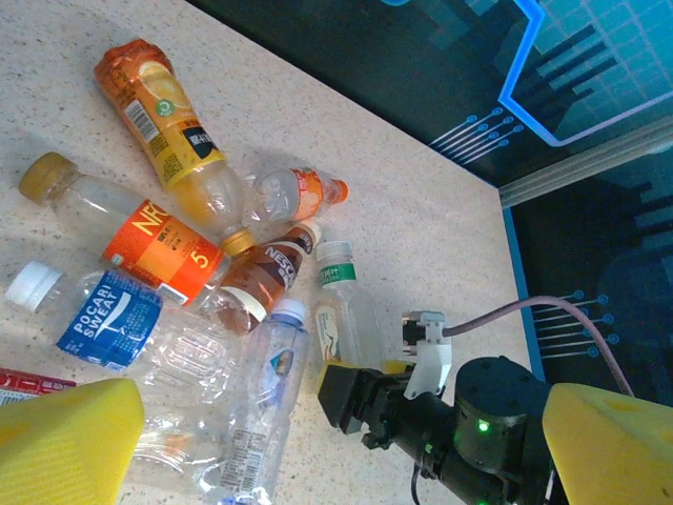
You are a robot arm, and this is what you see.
For my lab report, what is the width of the white cap located at (36,279) (centimeters)? Digits only.
=> 2.0
What's the distance from my viewpoint to the white cap located at (36,279) (centimeters)? Digits only.
=> 26.5
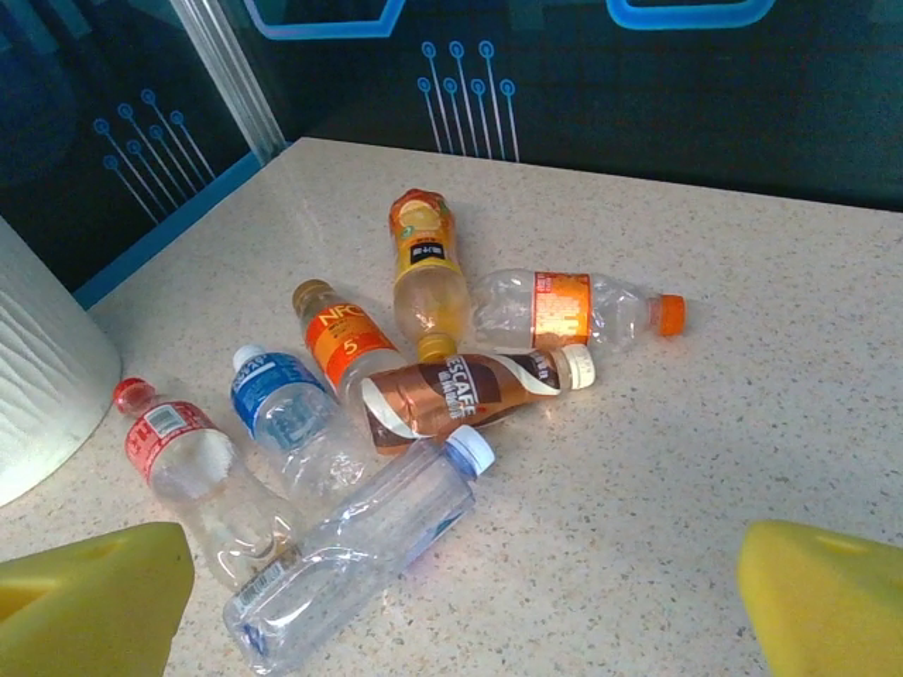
For my lab report, what is the width of the orange label located at (559,292) (centimeters)? Digits only.
=> 3.9
What's the distance from my viewpoint to the orange label located at (559,292) (centimeters)? Digits only.
=> 40.3
